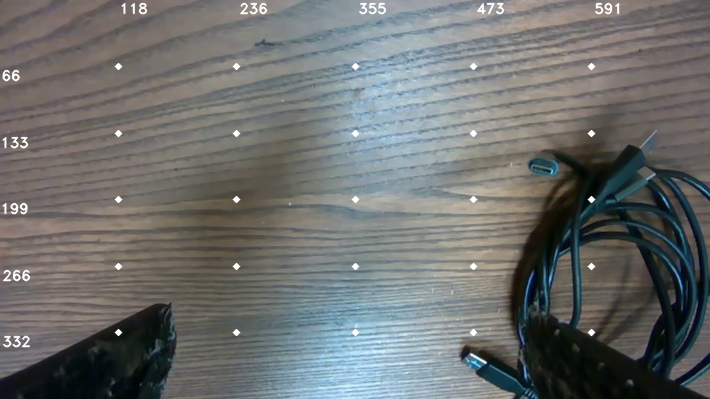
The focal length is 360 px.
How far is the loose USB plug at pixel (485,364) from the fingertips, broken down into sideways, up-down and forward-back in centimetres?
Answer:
right 8.7 centimetres / down 13.1 centimetres / forward 9.6 centimetres
